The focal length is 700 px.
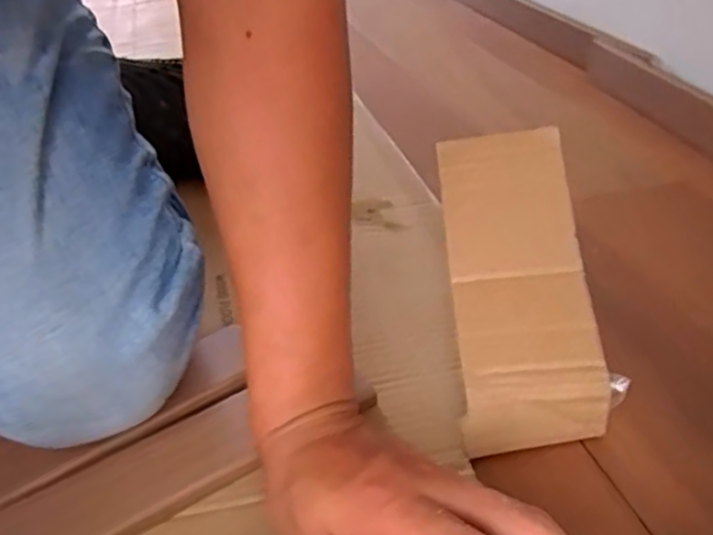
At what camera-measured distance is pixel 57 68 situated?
1.188 feet

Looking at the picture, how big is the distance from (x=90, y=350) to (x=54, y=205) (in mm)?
73

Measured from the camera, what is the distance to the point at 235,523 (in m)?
0.362

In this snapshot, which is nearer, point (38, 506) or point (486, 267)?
point (38, 506)

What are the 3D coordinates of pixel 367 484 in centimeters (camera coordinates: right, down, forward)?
(0.4, 9.5, 30.3)

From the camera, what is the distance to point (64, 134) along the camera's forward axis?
0.348 m

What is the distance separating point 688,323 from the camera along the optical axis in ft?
1.659

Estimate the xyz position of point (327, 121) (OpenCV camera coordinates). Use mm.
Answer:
(-15, -73, 346)

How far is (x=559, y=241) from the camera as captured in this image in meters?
0.441

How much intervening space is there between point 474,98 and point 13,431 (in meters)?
0.730

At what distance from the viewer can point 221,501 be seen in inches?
14.67

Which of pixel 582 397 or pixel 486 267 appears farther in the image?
pixel 486 267

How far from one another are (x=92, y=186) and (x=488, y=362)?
0.239m

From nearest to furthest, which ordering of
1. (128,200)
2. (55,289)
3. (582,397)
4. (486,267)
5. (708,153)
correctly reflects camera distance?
1. (55,289)
2. (128,200)
3. (582,397)
4. (486,267)
5. (708,153)

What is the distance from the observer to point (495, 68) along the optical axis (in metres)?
0.963

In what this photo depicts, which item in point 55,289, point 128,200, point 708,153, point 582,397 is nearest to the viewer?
point 55,289

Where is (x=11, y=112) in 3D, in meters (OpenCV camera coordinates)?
(-0.170, -0.076, 0.333)

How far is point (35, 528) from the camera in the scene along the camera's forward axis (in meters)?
0.350

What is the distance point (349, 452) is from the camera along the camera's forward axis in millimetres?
326

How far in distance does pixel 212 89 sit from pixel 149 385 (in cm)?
15.1

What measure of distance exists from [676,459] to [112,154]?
35.9 cm

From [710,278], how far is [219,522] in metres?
0.417

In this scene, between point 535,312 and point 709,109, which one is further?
point 709,109
